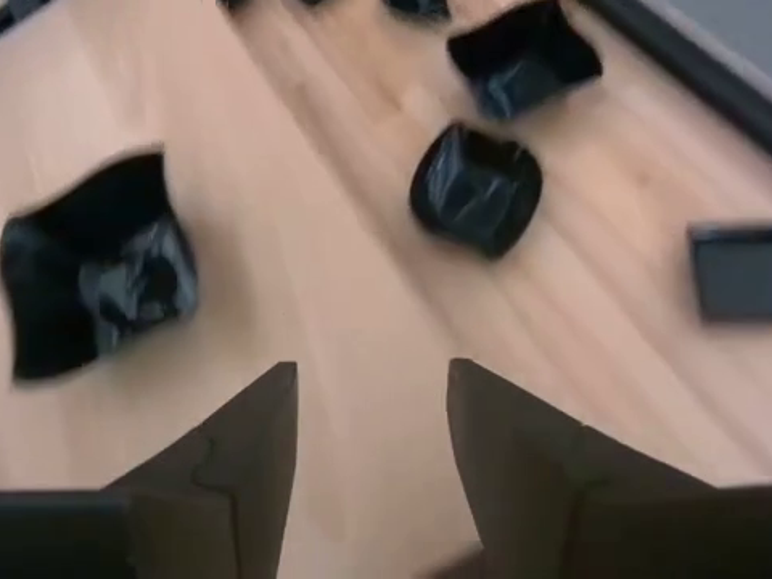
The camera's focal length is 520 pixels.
**Question:** Keeping the small black square dish seen at (755, 259) where it is, which way must the small glossy black teardrop dish seen at (476, 190) be moved to reach it, right or left?
[A] left [B] right
**Answer:** [B]

**Question:** Quick one: the small glossy black teardrop dish seen at (476, 190) wider than 10 centimeters?
[A] No [B] Yes
**Answer:** [A]

